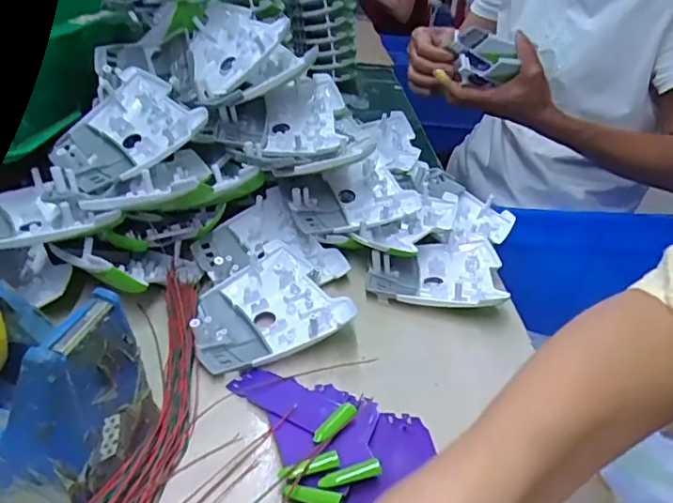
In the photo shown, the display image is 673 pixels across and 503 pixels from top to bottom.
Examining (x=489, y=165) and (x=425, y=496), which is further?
(x=489, y=165)

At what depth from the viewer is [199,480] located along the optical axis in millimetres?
275

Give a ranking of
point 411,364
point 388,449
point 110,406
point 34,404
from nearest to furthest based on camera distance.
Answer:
point 34,404 → point 110,406 → point 388,449 → point 411,364

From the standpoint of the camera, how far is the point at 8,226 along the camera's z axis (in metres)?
0.38

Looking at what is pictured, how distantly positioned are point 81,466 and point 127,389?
41 millimetres

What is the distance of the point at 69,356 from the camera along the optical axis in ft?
0.75

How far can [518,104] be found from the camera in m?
0.67

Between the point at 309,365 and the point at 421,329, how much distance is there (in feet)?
0.32

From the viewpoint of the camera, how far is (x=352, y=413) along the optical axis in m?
0.31

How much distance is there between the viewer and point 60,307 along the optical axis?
374 millimetres

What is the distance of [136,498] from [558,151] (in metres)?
0.72

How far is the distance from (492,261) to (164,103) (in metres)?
0.30

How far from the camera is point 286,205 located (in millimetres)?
473

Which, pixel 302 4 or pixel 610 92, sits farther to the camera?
pixel 302 4

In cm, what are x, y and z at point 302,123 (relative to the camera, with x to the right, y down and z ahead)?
(-3.0, -11.3, 48.0)

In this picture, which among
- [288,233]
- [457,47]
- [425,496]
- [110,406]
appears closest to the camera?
[425,496]

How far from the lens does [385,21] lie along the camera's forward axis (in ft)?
6.44

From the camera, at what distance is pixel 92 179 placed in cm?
39.7

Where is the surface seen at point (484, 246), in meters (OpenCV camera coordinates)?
(0.130, -0.005, 0.476)

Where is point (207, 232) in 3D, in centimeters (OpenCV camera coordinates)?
(-10.5, -1.6, 44.0)

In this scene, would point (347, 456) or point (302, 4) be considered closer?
point (347, 456)

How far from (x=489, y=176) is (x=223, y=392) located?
65.5cm

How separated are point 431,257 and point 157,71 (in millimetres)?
285
